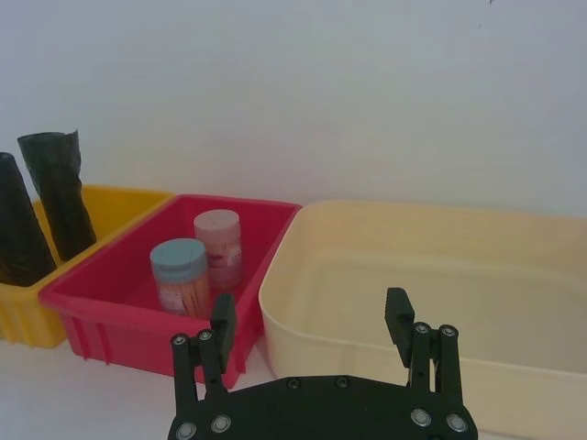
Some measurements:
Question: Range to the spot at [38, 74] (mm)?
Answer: 551 millimetres

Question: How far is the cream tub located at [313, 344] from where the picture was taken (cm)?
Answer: 24.0 centimetres

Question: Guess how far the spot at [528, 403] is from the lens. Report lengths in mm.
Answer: 221 millimetres

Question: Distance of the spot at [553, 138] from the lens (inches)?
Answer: 17.9 inches

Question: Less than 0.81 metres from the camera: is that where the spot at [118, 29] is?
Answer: yes

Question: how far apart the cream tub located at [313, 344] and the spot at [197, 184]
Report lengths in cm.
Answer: 40.1 centimetres

